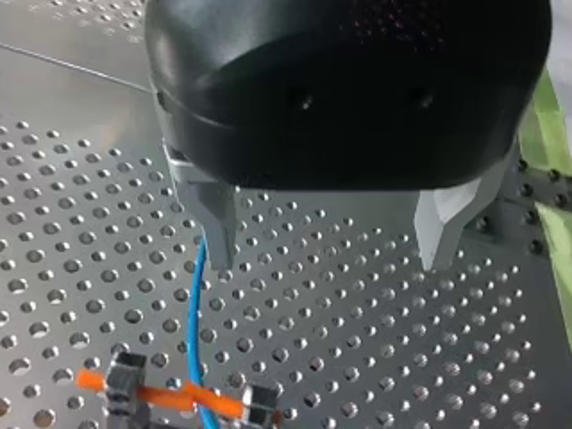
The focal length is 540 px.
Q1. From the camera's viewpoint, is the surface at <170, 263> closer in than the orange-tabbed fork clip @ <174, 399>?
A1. No

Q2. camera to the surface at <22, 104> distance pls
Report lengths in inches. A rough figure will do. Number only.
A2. 14

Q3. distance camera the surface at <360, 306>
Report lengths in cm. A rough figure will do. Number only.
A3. 32

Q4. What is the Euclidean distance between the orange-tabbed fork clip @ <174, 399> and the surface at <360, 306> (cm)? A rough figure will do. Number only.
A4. 23

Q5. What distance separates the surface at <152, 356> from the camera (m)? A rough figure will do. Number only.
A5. 0.27

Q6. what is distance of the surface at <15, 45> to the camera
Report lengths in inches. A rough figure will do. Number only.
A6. 16

